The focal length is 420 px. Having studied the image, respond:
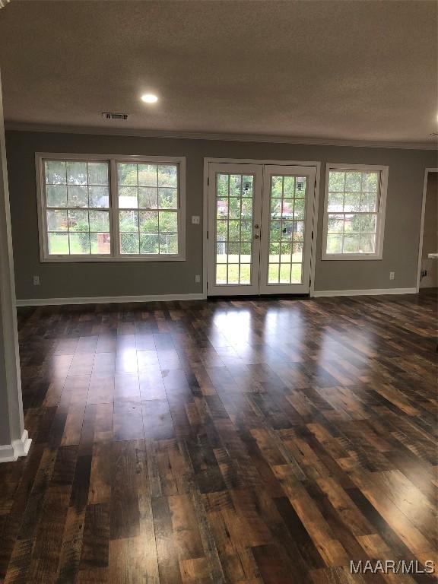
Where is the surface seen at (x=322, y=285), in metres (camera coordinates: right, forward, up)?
(1.76, 7.16, 0.11)

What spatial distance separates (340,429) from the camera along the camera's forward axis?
276 centimetres

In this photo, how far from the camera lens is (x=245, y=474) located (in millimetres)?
2285

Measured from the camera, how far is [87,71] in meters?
3.42

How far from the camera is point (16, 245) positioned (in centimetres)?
604

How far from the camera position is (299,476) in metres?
2.27

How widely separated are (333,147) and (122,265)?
3847mm

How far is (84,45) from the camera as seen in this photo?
2881 millimetres

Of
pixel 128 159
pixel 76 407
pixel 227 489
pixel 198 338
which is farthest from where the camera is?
pixel 128 159

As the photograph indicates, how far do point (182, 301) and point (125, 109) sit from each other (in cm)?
293

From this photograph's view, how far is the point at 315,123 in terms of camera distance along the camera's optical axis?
5.38 meters

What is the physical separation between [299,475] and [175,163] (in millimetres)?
5145

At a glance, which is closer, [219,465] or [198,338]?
[219,465]

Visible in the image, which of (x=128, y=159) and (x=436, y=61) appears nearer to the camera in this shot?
(x=436, y=61)

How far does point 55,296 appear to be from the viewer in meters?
6.25

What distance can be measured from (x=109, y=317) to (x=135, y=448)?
128 inches

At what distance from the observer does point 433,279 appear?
805 cm

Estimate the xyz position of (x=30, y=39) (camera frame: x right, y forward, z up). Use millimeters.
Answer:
(-1256, 2789, 1681)

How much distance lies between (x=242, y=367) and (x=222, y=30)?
2.63 meters

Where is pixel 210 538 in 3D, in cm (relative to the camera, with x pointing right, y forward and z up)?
(-4, 184, -108)

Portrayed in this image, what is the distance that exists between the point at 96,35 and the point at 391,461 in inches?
126

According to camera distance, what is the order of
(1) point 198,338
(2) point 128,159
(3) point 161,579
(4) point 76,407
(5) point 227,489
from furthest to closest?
(2) point 128,159 > (1) point 198,338 > (4) point 76,407 > (5) point 227,489 > (3) point 161,579

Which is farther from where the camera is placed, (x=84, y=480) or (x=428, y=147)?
(x=428, y=147)
